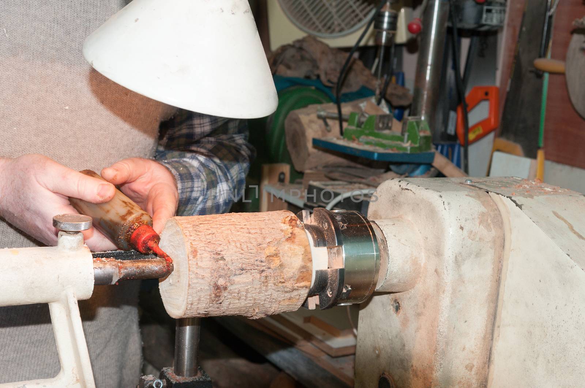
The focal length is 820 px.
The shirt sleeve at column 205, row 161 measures 14 cm across.
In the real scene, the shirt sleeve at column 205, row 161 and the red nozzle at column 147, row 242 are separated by 33 cm, point to point.
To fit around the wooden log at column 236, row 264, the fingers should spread 9 cm.
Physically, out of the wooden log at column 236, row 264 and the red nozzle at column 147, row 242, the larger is the wooden log.
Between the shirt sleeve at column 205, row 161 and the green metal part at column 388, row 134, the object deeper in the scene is the green metal part.
